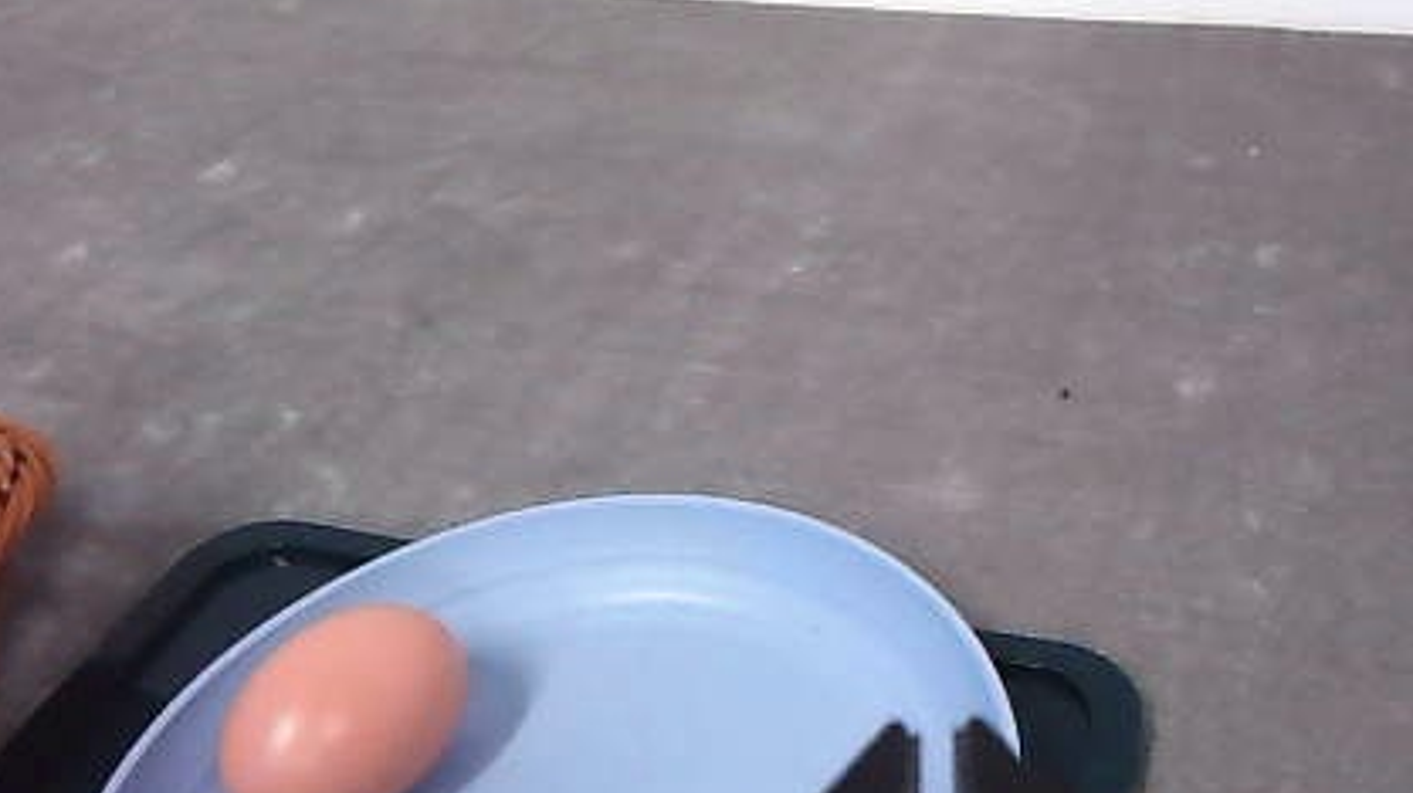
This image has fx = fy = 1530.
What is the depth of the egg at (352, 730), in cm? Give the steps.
Real span ≈ 4.3 cm
Opposite edges: (273, 651), (410, 788)
Span in the image = sqrt((410 - 273)^2 + (788 - 651)^2) = 194 px
Distance = focal length * real span / span in the image = 1530 * 4.3 / 194 = 33.9 cm
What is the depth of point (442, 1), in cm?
77.5
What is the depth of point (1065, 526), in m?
0.43
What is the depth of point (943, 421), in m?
0.48
